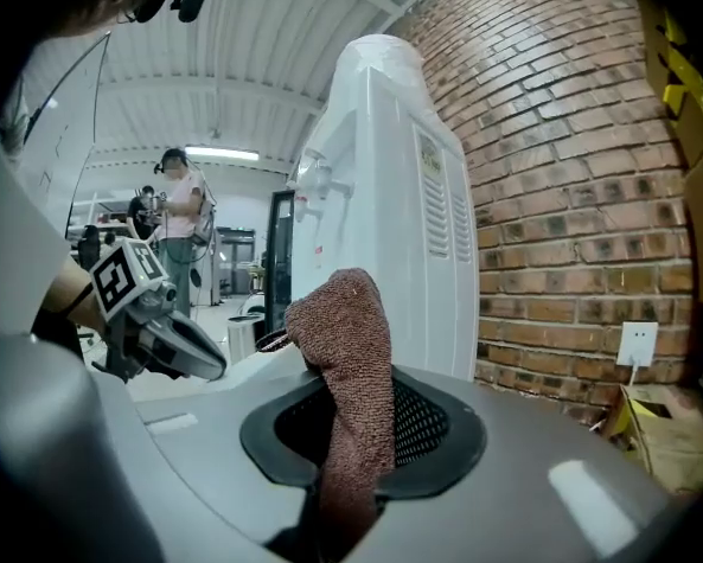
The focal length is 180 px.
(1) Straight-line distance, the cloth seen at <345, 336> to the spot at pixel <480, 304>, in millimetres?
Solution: 479 millimetres
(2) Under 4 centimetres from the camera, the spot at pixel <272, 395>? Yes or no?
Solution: No
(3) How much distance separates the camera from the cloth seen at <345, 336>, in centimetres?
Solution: 8.6 centimetres
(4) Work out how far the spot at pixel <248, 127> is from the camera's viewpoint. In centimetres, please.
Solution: 206.5 centimetres
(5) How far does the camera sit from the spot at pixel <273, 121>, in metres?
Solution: 2.043 metres
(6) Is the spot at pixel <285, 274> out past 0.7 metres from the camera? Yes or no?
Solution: Yes
